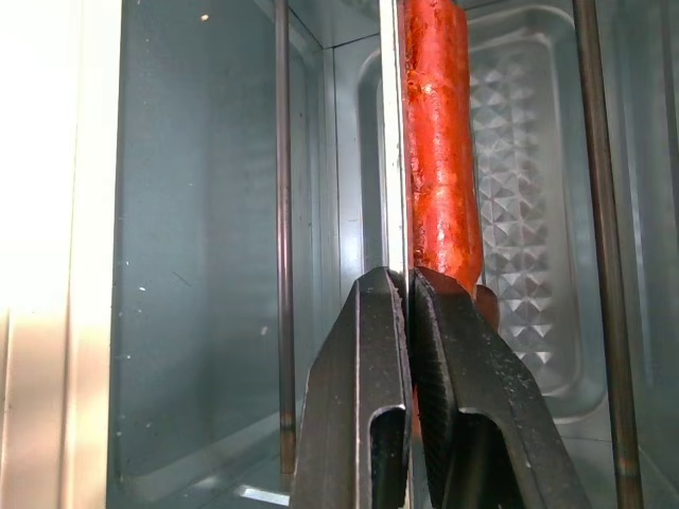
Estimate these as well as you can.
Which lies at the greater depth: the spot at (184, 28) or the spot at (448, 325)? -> Depth comparison of the spot at (184, 28) and the spot at (448, 325): the farther is the spot at (184, 28).
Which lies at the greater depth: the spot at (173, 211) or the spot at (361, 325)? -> Depth comparison of the spot at (173, 211) and the spot at (361, 325): the farther is the spot at (173, 211).
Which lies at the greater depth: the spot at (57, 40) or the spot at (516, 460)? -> Depth comparison of the spot at (57, 40) and the spot at (516, 460): the farther is the spot at (57, 40).
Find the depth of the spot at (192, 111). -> Measured from the camera, the spot at (192, 111) is 20.8 centimeters away.
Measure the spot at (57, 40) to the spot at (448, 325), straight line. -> The straight-line distance between the spot at (57, 40) and the spot at (448, 325) is 13.7 centimeters.
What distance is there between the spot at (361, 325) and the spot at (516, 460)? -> A string stretched from the spot at (361, 325) to the spot at (516, 460) would measure 3.0 centimeters.
